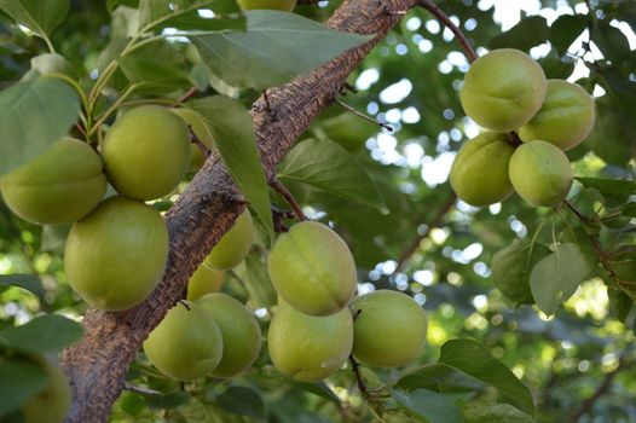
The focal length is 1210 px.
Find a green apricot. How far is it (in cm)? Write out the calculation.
Location: (116, 254)
Edges: (90, 303), (143, 203)
Size in pixels = √((143 − 90)² + (303 − 203)²) = 113 px
Physical size ≈ 4.3 cm
Distance from the camera = focal length × physical size ÷ size in pixels = 1210 × 4.3 ÷ 113 = 46.0 cm
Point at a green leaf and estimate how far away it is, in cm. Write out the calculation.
Location: (272, 48)
Edges: (202, 57), (368, 38)
Size in pixels = √((368 − 202)² + (57 − 38)²) = 167 px
Physical size ≈ 6.4 cm
Distance from the camera = focal length × physical size ÷ size in pixels = 1210 × 6.4 ÷ 167 = 46.4 cm
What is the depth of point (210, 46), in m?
0.470
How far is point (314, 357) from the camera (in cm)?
53.5
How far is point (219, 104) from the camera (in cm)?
46.6
